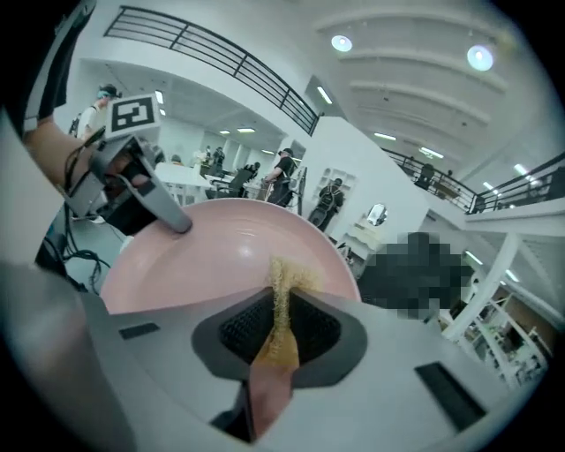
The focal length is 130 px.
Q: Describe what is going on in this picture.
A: A gripper in the foreground holds a yellowish scrubber against a round pink dish, while a second gripper on the left with a black-and-white marker reaches to the dish's edge. Behind them is a large white indoor space with several people, tables and equipment. A patch on the right side of the picture has been pixelated.
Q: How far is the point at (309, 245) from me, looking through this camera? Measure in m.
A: 0.17 meters.
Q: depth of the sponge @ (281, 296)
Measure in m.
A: 0.10 meters.
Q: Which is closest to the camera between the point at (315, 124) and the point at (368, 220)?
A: The point at (368, 220).
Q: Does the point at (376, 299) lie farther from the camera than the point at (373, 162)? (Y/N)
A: N.
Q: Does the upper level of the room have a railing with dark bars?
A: Yes, a railing with dark bars runs along the upper level.
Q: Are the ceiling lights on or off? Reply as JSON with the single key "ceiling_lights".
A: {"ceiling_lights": "on"}
